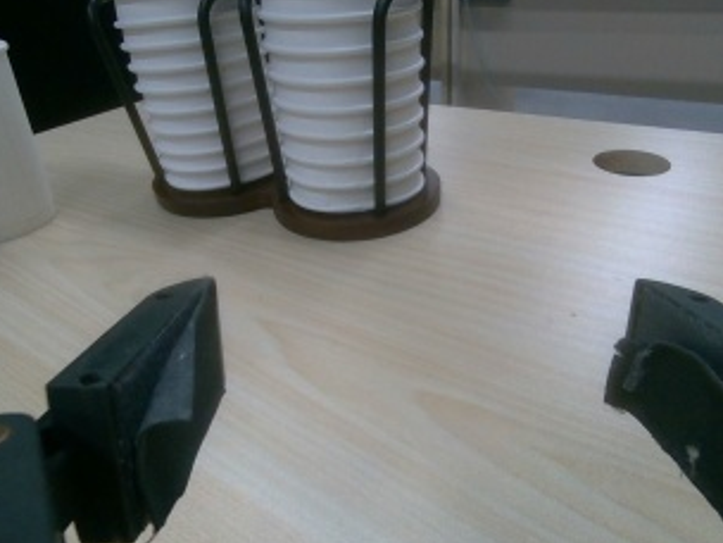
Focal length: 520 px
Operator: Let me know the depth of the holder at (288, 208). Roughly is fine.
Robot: around 12 in
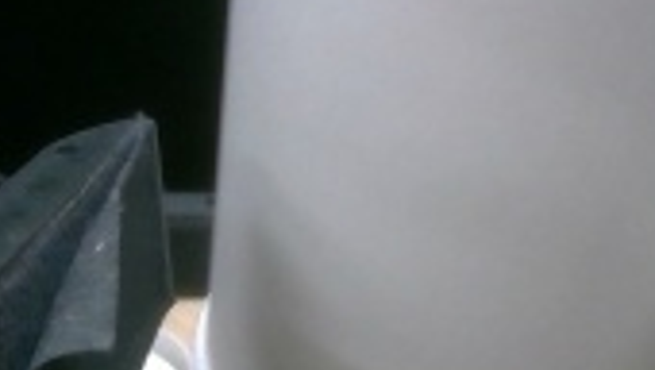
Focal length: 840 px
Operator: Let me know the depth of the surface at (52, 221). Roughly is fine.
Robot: around 3 in
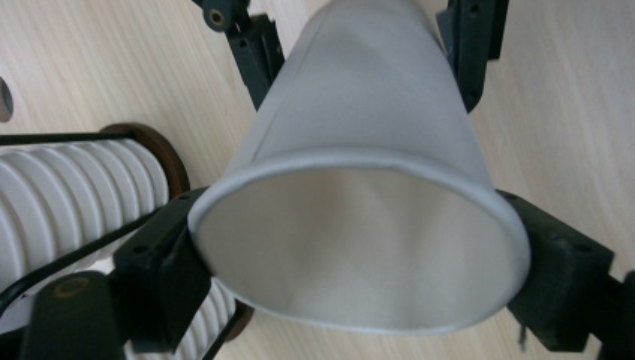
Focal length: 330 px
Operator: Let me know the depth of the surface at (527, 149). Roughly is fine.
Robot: around 7 in
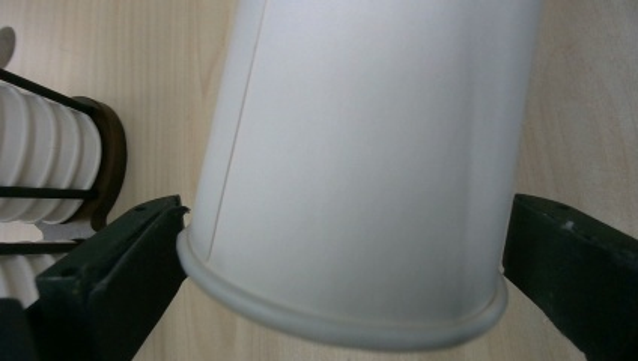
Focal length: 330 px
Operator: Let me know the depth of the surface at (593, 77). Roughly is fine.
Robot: around 5 in
